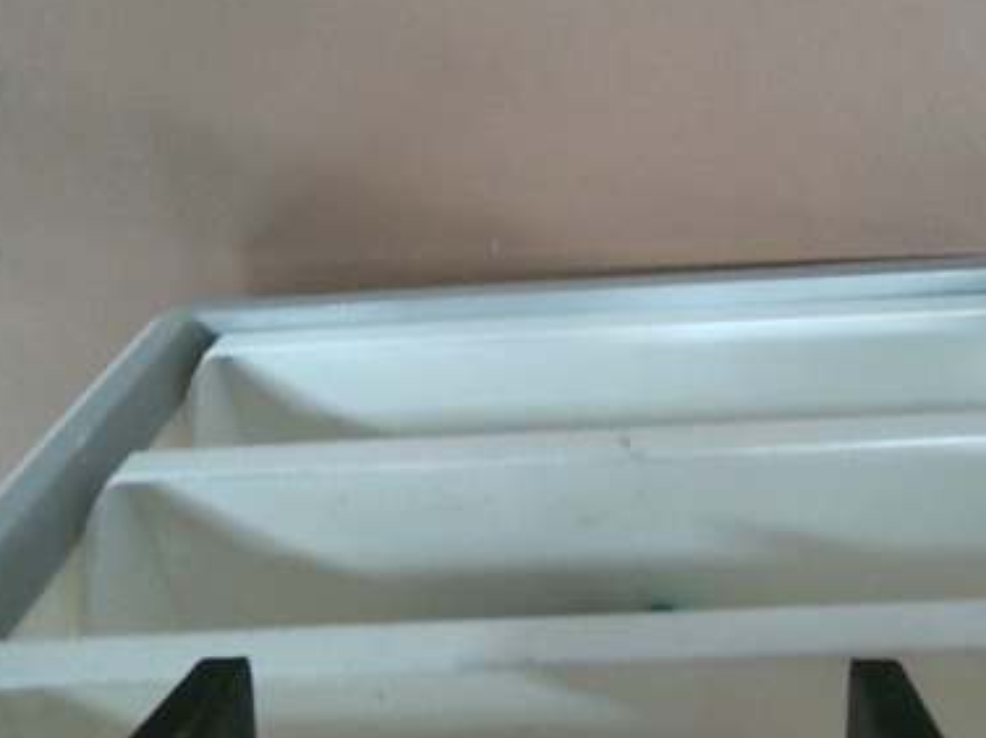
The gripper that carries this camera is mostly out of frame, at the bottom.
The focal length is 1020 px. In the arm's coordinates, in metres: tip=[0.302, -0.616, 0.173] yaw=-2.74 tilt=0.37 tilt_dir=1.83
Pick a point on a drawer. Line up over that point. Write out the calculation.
Drawer: at (636, 480)
Where the gripper would land: (554, 716)
Offset right in the picture ≈ 0.010 m
Offset up in the picture ≈ -0.014 m (measured in the arm's xy plane; from this camera angle, the point appears above the landing spot)
Picture right, in the arm's axes = (cos(yaw), sin(yaw)) = (cos(-2.74), sin(-2.74)) = (-0.920, -0.391)
Picture up, in the arm's axes = (-sin(yaw), cos(yaw)) = (0.391, -0.920)
Move = offset right × picture right + offset up × picture up = 0.010 × (-0.920, -0.391) + (-0.014) × (0.391, -0.920) = (-0.015, 0.009) m
New position = tip + move = (0.302, -0.616) + (-0.015, 0.009) = (0.287, -0.607) m
Length of the move = √((-0.015)² + 0.009²) = 0.017 m
Lined up to begin with (within 0.02 m)? 0.017 < 0.02, so yes
